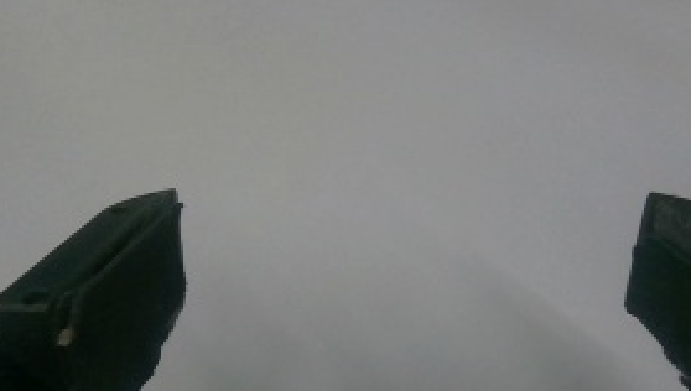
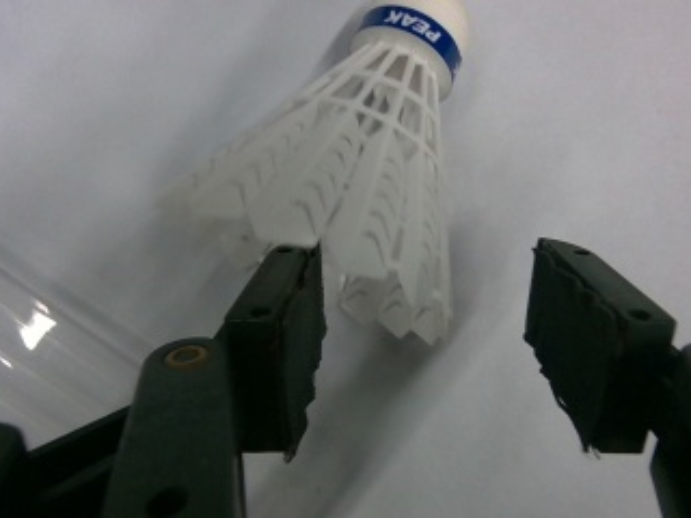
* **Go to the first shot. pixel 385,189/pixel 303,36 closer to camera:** pixel 385,189
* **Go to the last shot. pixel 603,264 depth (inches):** 3.3
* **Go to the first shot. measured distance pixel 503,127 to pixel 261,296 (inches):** 5.1
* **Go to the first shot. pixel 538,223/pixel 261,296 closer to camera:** pixel 261,296
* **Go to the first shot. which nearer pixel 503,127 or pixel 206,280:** pixel 206,280
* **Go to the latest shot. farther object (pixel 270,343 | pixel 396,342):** pixel 396,342
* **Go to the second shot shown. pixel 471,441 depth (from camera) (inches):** 5.2
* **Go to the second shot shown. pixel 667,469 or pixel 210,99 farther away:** pixel 210,99
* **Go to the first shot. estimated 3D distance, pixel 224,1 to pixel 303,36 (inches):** 2.2
